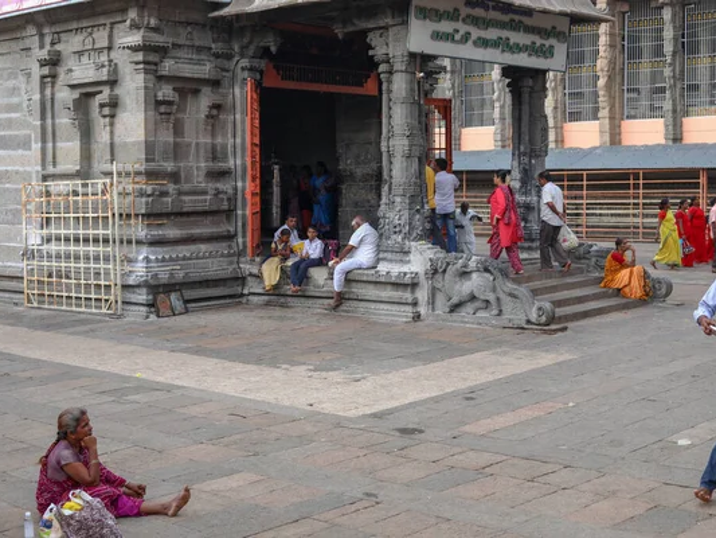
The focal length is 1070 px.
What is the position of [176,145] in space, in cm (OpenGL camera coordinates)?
(-264, 179, -1564)

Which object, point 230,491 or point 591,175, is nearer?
point 230,491

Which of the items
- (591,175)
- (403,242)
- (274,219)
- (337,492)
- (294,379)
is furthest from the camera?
(591,175)

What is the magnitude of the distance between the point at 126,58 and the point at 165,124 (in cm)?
110

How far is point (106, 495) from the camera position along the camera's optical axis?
21.1ft

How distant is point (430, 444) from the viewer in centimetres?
809

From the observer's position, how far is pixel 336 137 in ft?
62.0

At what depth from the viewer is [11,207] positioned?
702 inches

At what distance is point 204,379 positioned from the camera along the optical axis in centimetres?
1074

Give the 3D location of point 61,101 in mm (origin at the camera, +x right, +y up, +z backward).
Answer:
(-4573, 2576, -16559)

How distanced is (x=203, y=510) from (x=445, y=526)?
1528 millimetres

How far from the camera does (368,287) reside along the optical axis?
14.6 metres

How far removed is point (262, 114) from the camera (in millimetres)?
20487

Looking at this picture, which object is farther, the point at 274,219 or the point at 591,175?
the point at 591,175

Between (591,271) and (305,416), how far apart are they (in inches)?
323

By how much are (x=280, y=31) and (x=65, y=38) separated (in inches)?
132

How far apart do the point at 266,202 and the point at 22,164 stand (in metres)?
5.04

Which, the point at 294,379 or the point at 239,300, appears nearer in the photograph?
the point at 294,379

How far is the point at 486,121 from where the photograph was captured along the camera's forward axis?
1395 inches

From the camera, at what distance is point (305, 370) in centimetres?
1110

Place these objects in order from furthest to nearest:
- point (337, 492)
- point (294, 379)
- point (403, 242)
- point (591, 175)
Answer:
point (591, 175) > point (403, 242) > point (294, 379) > point (337, 492)

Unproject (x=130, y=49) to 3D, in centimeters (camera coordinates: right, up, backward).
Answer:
(-322, 312, -1524)

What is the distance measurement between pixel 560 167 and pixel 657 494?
2504cm
